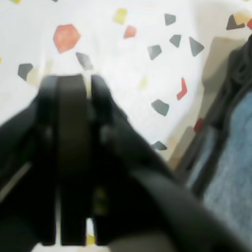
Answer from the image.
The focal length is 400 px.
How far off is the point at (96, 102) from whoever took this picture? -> Close to 4.2in.
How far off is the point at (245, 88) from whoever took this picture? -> Close to 8.1in.
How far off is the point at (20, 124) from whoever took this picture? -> Close to 3.8in.
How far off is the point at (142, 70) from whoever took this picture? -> Close to 8.0in.
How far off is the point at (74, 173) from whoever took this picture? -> Close to 3.7in.
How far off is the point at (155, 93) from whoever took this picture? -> Close to 8.1in.
